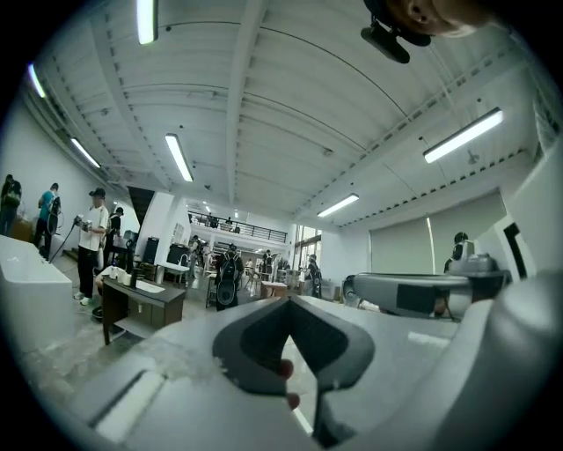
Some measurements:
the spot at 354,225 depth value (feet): 13.0
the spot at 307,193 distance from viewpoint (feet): 9.4
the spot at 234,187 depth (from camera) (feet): 9.2
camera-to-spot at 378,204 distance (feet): 9.2
